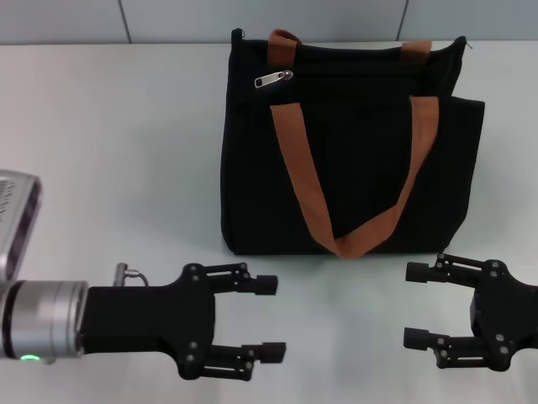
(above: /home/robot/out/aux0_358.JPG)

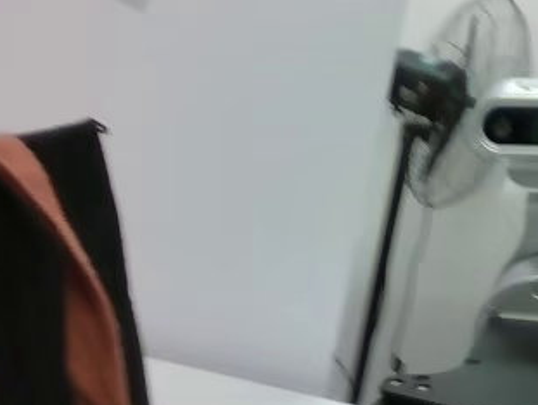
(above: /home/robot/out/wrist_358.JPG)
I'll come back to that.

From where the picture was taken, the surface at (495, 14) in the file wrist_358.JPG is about 2.18 metres away.
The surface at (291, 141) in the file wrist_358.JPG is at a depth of 0.79 metres.
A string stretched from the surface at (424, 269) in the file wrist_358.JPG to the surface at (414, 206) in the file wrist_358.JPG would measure 0.14 metres.
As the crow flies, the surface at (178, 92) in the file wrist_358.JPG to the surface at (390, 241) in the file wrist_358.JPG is 1.42 metres.
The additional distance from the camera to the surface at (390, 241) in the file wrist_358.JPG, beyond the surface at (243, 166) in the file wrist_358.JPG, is 1.37 metres.
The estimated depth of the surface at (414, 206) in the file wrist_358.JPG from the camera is 2.29 metres.
